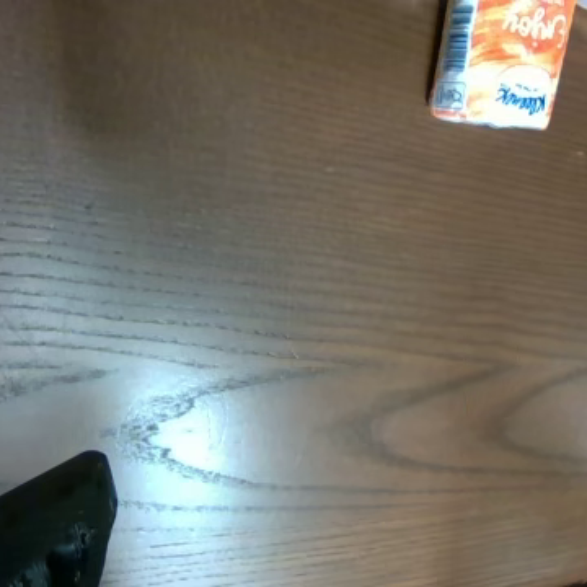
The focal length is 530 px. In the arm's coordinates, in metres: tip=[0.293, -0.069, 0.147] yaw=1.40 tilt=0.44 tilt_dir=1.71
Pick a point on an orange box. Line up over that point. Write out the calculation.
Orange box: at (506, 35)
Spot straight below the gripper: (211, 262)
Offset right in the picture ≈ 0.122 m
Offset up in the picture ≈ 0.095 m
Picture right, in the arm's axes = (cos(yaw), sin(yaw)) = (cos(1.40), sin(1.40)) = (0.170, 0.985)
Picture up, in the arm's axes = (-sin(yaw), cos(yaw)) = (-0.985, 0.170)
Move = offset right × picture right + offset up × picture up = 0.122 × (0.170, 0.985) + 0.095 × (-0.985, 0.170) = (-0.073, 0.136) m
Target = tip + move = (0.293, -0.069) + (-0.073, 0.136) = (0.220, 0.067) m
Distance to move = √((-0.073)² + 0.136²) = 0.154 m
Lined up already (within 0.02 m)? 0.154 ≥ 0.02, so no
